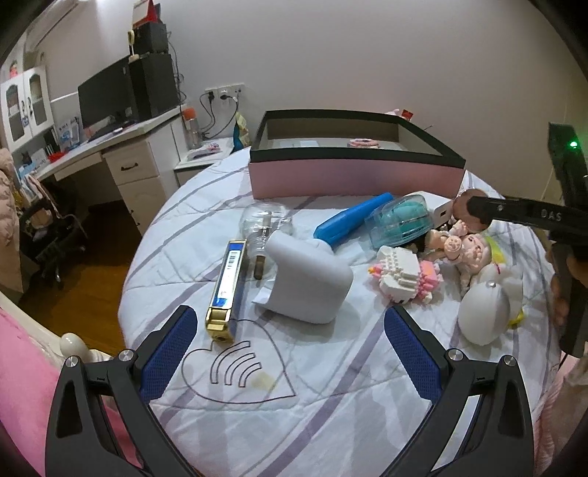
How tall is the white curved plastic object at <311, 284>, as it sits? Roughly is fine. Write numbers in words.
Five centimetres.

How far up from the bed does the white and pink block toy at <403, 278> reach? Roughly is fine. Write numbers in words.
Two centimetres.

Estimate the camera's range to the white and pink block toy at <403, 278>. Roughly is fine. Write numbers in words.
Fourteen centimetres.

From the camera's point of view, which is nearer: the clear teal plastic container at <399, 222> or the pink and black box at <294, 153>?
The clear teal plastic container.

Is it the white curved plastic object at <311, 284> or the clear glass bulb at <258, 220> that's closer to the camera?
The white curved plastic object.

